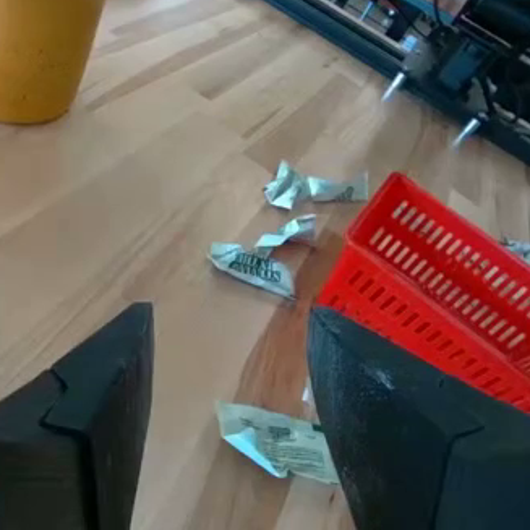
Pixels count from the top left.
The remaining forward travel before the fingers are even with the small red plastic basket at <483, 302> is 21.6cm.
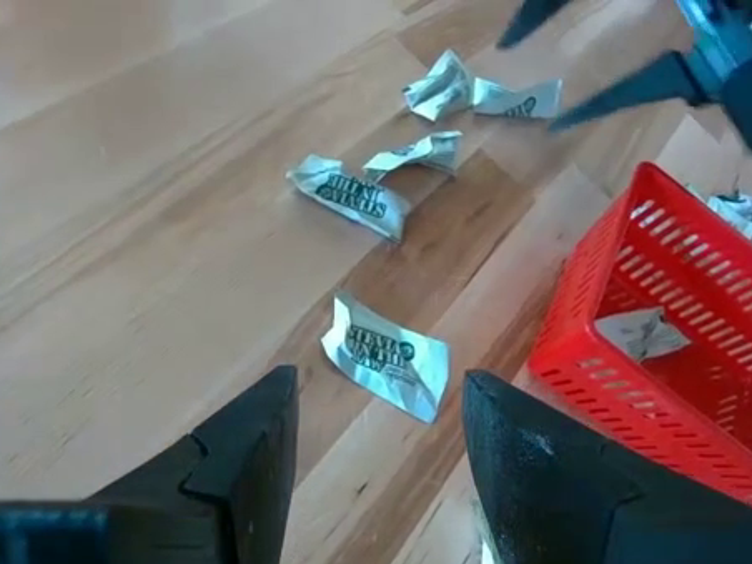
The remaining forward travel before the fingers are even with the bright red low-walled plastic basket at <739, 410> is 15.2cm.
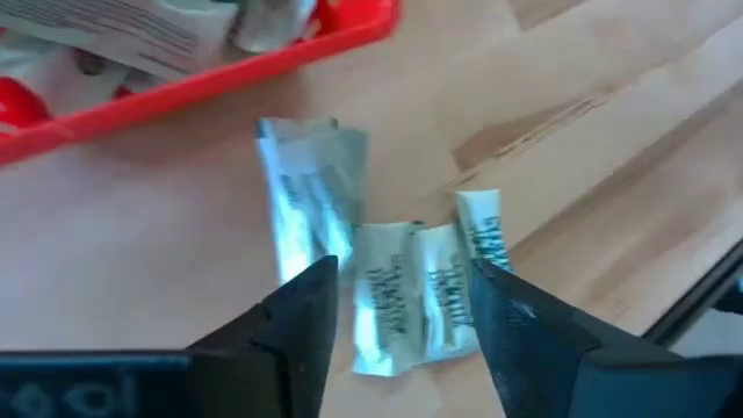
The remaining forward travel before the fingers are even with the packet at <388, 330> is 2.9cm.
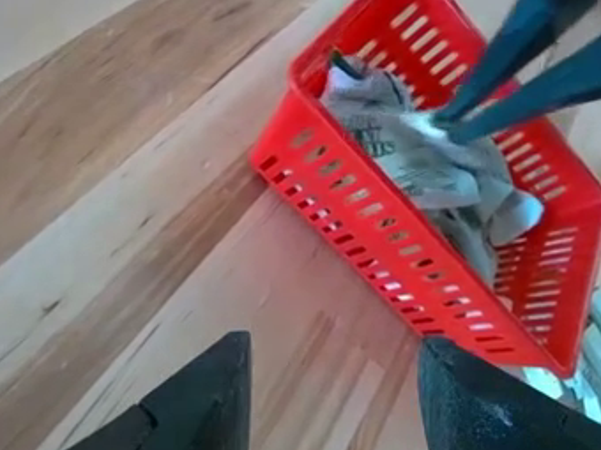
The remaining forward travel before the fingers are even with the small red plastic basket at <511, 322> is 8.9cm.
